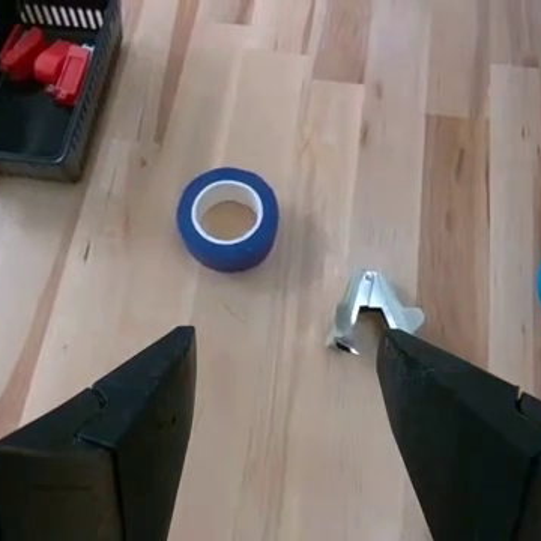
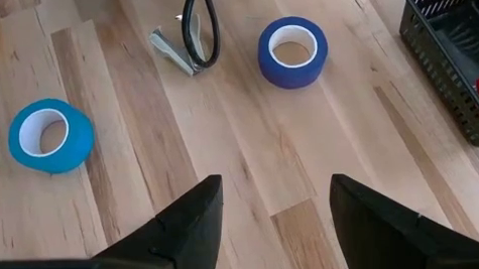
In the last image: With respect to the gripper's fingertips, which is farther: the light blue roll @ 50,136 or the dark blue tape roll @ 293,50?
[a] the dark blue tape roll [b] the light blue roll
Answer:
[b]
